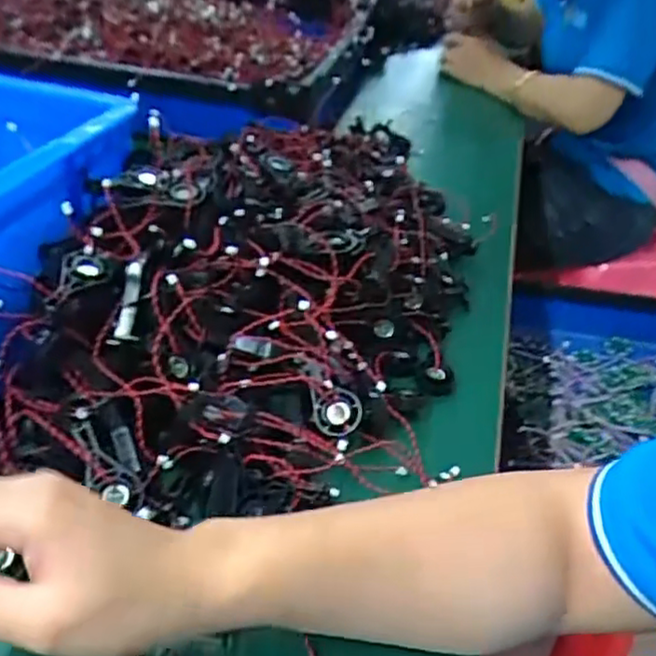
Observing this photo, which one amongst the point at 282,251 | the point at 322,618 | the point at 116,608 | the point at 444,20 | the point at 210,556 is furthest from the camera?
the point at 444,20

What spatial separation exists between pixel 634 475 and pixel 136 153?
42.3cm

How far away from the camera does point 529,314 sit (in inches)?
36.21

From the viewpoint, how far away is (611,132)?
102.2 cm

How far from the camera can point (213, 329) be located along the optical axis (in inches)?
16.76

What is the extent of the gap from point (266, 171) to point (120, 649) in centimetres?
35.7

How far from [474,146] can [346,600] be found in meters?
0.76

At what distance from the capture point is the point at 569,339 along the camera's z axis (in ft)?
3.14

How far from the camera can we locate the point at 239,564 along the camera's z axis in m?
0.27

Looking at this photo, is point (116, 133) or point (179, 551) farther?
point (116, 133)

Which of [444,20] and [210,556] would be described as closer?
[210,556]

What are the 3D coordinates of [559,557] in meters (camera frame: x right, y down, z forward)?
(0.114, 0.113, 0.327)

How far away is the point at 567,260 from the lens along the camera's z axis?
4.069ft

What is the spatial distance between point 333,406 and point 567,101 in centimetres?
90.3

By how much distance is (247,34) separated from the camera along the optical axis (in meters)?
0.83

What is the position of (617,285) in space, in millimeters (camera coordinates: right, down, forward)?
(546, -80, 1253)

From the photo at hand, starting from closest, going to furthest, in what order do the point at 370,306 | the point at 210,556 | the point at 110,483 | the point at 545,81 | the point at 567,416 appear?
the point at 210,556
the point at 110,483
the point at 370,306
the point at 567,416
the point at 545,81

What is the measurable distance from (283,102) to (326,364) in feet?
1.40

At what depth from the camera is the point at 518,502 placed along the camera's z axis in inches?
13.20

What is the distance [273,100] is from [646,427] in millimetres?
596

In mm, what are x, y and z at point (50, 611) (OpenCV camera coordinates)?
(-98, 100, 235)

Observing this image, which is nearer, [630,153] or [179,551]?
[179,551]

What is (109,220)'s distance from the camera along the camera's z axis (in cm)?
43.8
